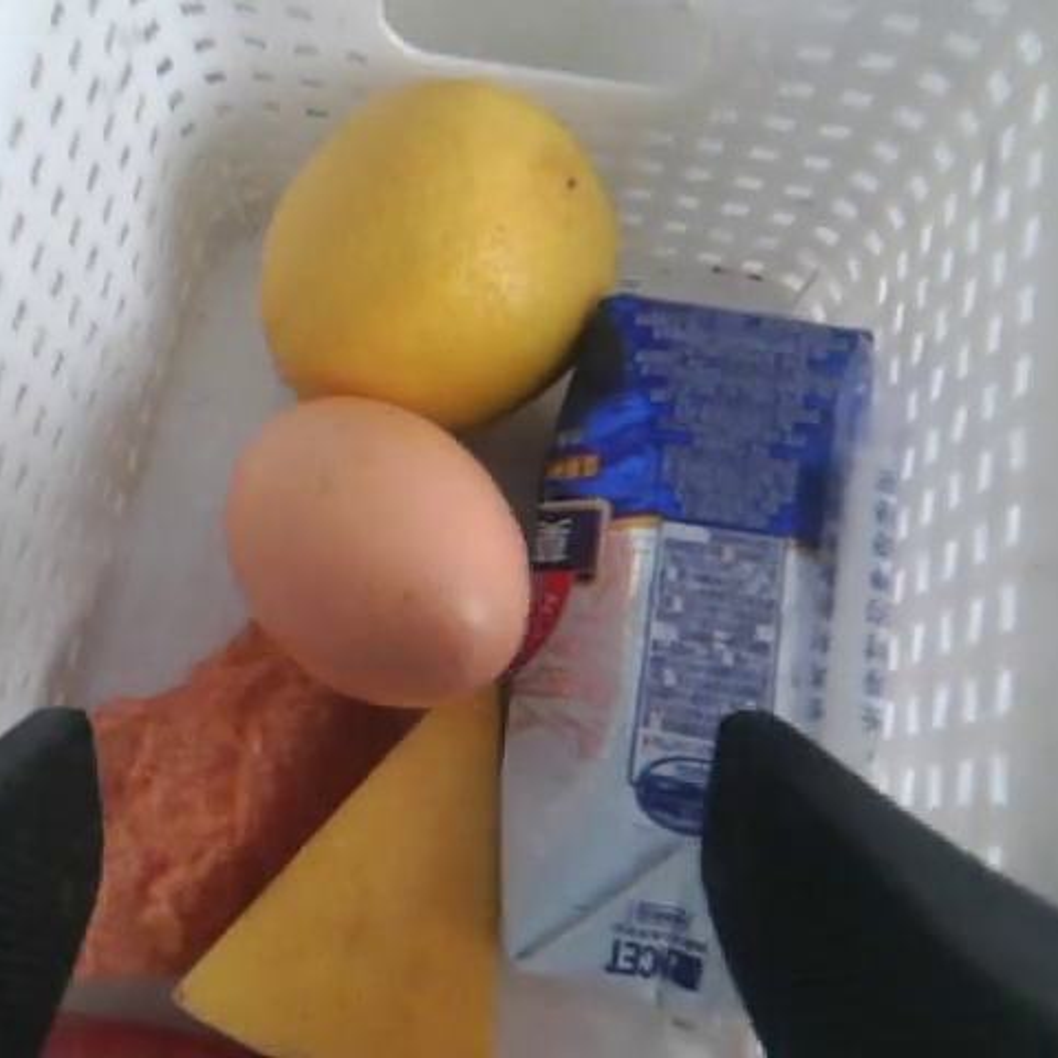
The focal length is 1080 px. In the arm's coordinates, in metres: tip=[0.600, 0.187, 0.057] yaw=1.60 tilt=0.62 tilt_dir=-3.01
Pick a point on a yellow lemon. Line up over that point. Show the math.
Yellow lemon: pixel (439, 245)
Where the gripper would land: (422, 785)
Offset right in the picture ~ 0.002 m
Offset up in the picture ~ 0.081 m
Picture right, in the arm's axes = (cos(yaw), sin(yaw)) = (cos(1.60), sin(1.60)) = (-0.029, 1.000)
Picture up, in the arm's axes = (-sin(yaw), cos(yaw)) = (-1.000, -0.029)
Move = offset right * picture right + offset up * picture up = 0.002 * (-0.029, 1.000) + 0.081 * (-1.000, -0.029) = (-0.081, 0.000) m
Target = tip + move = (0.600, 0.187) + (-0.081, 0.000) = (0.519, 0.187) m
Length of the move = sqrt((-0.081)**2 + 0.000**2) = 0.081 m
Lined up before moving (within 0.02 m)? 0.081 >= 0.02, so no
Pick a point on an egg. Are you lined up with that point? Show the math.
Egg: pixel (378, 549)
Where the gripper would land: (422, 785)
Offset right in the picture ~ -0.007 m
Offset up in the picture ~ 0.033 m
Picture right, in the arm's axes = (cos(yaw), sin(yaw)) = (cos(1.60), sin(1.60)) = (-0.029, 1.000)
Picture up, in the arm's axes = (-sin(yaw), cos(yaw)) = (-1.000, -0.029)
Move = offset right * picture right + offset up * picture up = -0.007 * (-0.029, 1.000) + 0.033 * (-1.000, -0.029) = (-0.033, -0.008) m
Target = tip + move = (0.600, 0.187) + (-0.033, -0.008) = (0.567, 0.179) m
Length of the move = sqrt((-0.033)**2 + (-0.008)**2) = 0.034 m
Lined up (within 0.02 m)? 0.034 >= 0.02, so no
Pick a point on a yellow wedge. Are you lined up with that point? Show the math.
Yellow wedge: pixel (369, 904)
Where the gripper would land: (422, 785)
Offset right in the picture ~ -0.007 m
Offset up in the picture ~ -0.017 m
Picture right, in the arm's axes = (cos(yaw), sin(yaw)) = (cos(1.60), sin(1.60)) = (-0.029, 1.000)
Picture up, in the arm's axes = (-sin(yaw), cos(yaw)) = (-1.000, -0.029)
Move = offset right * picture right + offset up * picture up = -0.007 * (-0.029, 1.000) + (-0.017) * (-1.000, -0.029) = (0.017, -0.007) m
Target = tip + move = (0.600, 0.187) + (0.017, -0.007) = (0.617, 0.180) m
Length of the move = sqrt(0.017**2 + (-0.007)**2) = 0.018 m
Lined up (within 0.02 m)? 0.018 < 0.02, so yes
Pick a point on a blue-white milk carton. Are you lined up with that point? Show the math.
Blue-white milk carton: pixel (691, 638)
Where the gripper would land: (422, 785)
Offset right in the picture ~ 0.039 m
Offset up in the picture ~ 0.021 m
Picture right, in the arm's axes = (cos(yaw), sin(yaw)) = (cos(1.60), sin(1.60)) = (-0.029, 1.000)
Picture up, in the arm's axes = (-sin(yaw), cos(yaw)) = (-1.000, -0.029)
Move = offset right * picture right + offset up * picture up = 0.039 * (-0.029, 1.000) + 0.021 * (-1.000, -0.029) = (-0.022, 0.038) m
Target = tip + move = (0.600, 0.187) + (-0.022, 0.038) = (0.578, 0.225) m
Length of the move = sqrt((-0.022)**2 + 0.038**2) = 0.044 m
Lined up (within 0.02 m)? 0.044 >= 0.02, so no
